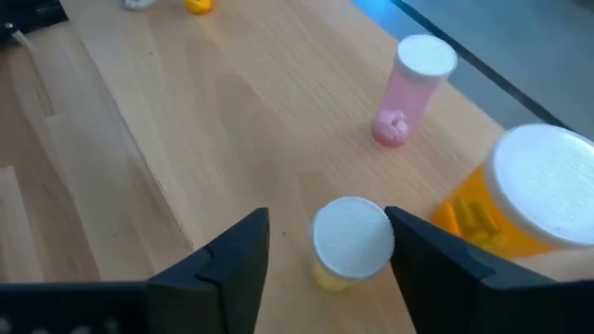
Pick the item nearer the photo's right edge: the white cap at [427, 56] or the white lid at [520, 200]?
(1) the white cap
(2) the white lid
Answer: 2
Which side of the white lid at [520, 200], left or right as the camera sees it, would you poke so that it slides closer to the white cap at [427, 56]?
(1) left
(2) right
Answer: 2
